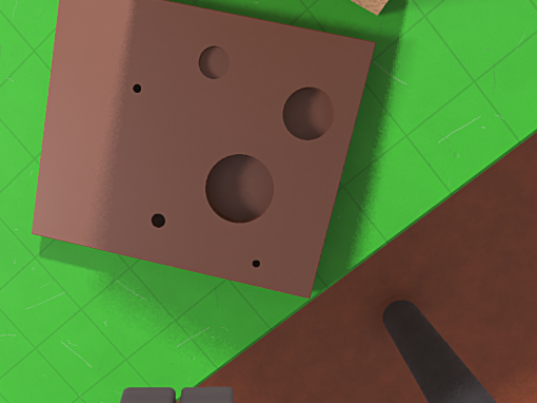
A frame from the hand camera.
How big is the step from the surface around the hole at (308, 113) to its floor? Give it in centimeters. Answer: 0.9 centimeters
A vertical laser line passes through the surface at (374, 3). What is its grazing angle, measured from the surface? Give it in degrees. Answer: 0°
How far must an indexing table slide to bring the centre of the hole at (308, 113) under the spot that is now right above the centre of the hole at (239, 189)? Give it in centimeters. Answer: 4.9 centimeters
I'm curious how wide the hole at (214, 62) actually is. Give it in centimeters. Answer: 1.5 centimeters
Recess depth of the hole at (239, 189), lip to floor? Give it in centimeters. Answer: 1.2 centimeters
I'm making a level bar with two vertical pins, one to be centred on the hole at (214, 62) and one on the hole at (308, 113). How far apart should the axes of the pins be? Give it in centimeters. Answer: 5.1 centimeters
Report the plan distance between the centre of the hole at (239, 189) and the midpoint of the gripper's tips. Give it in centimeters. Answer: 2.3 centimeters
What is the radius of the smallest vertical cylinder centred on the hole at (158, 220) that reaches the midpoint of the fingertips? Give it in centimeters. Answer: 4.7 centimeters
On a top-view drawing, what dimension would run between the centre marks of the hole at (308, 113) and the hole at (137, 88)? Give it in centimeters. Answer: 8.4 centimeters
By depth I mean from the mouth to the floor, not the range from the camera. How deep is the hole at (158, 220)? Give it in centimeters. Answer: 1.1 centimeters
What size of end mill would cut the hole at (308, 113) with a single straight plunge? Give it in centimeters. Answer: 2.5 centimeters
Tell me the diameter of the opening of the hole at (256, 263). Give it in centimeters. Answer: 0.4 centimeters
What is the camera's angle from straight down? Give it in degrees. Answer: 6°
